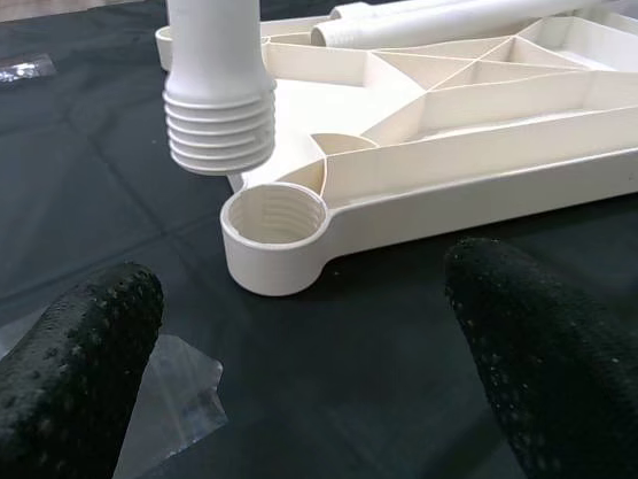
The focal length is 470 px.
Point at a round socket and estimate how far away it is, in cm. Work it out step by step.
Position in the image: (274, 216)
Opposite edges: (275, 183), (275, 294)
Size in pixels = 294 − 183 = 111 px
Physical size ≈ 5.9 cm
Distance = focal length × physical size ÷ size in pixels = 470 × 5.9 ÷ 111 = 25.0 cm
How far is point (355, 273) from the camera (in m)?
0.254
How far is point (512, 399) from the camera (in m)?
0.077
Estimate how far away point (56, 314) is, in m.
0.073
